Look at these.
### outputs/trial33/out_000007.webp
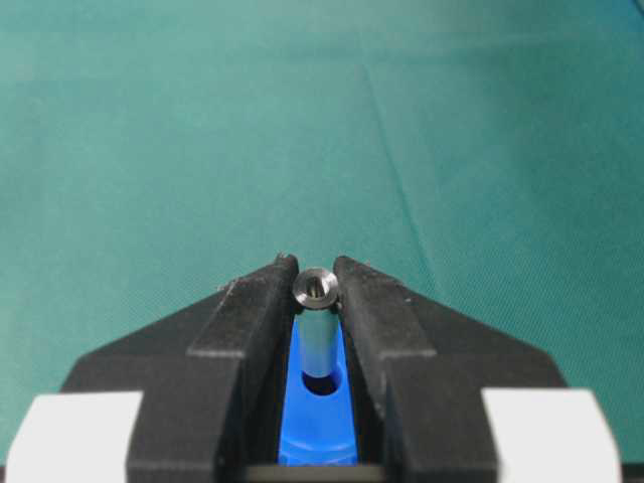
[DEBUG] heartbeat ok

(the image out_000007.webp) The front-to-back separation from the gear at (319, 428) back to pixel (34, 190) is 88 millimeters.
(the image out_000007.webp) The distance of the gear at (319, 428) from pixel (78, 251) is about 140 millimeters.
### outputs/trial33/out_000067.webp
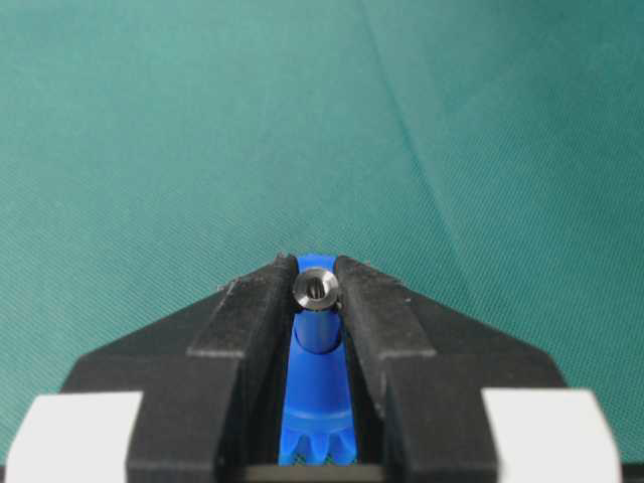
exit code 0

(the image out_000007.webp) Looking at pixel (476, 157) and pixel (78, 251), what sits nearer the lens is pixel (78, 251).
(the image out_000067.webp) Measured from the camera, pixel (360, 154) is 269 millimeters away.
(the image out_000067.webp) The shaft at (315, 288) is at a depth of 137 millimeters.
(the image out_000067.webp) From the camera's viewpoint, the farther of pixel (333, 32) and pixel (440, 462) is pixel (333, 32).
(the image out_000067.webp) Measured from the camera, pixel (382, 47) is 299 millimeters away.
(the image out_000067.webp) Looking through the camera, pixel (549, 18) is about 317 millimeters away.
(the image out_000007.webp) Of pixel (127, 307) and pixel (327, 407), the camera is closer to pixel (327, 407).
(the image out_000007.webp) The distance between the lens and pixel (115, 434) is 77 millimeters.
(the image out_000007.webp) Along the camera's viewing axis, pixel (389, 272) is 293 millimeters out.
